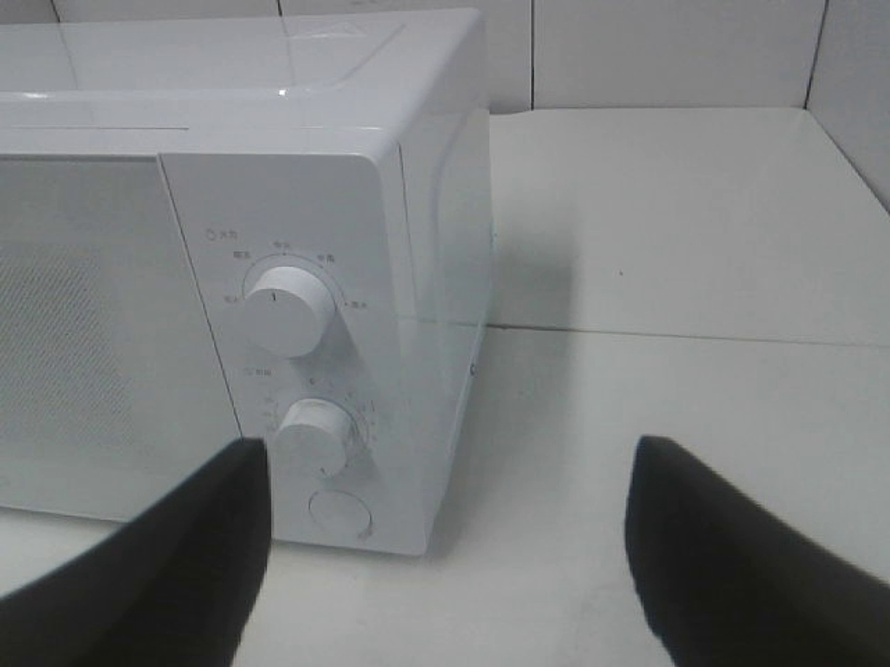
The gripper's remaining advance to be level with the round button @ x=288, y=311 is 0.174m.
With respect to the gripper tips, the lateral displacement of the microwave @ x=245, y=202 is 0.079m left.
The sideways correction needed to align the end effector with the round button @ x=288, y=311 is 0.063m left.
In the end effector's frame, the microwave's up/down displacement from the approach line is 0.010m up.
